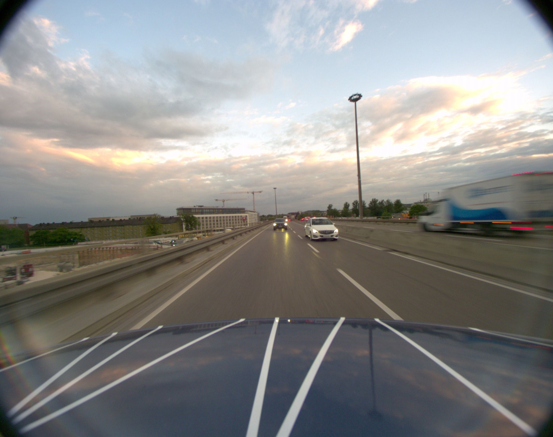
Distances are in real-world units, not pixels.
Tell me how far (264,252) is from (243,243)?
3991 millimetres

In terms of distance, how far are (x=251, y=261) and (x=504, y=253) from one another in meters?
7.37

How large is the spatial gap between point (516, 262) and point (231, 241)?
1216cm

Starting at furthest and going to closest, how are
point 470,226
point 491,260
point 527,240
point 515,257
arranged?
1. point 470,226
2. point 527,240
3. point 491,260
4. point 515,257

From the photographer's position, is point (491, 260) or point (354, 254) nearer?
point (491, 260)

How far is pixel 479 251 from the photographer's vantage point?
5547mm

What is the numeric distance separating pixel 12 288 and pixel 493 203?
57863 mm

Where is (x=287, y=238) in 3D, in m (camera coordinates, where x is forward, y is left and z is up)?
(15.80, -0.80, -1.44)

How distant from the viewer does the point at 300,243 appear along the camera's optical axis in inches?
491

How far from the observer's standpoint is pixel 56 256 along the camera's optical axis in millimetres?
73264

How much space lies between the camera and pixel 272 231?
2493 cm

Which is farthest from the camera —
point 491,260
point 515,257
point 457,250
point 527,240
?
point 527,240

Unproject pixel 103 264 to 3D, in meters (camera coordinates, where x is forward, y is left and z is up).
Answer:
(53.32, 47.84, -12.09)

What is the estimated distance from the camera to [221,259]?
27.1 feet

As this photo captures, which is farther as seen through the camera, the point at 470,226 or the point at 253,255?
the point at 470,226

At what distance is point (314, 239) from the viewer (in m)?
14.5

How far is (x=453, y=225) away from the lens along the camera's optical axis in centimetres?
1256

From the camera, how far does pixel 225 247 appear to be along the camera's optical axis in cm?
1053

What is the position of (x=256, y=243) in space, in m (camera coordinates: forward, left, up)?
(13.33, 1.46, -1.55)

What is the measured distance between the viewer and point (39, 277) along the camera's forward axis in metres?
36.8

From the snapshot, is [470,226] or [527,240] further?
[470,226]

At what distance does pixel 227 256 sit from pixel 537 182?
13775mm

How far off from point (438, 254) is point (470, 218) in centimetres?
709
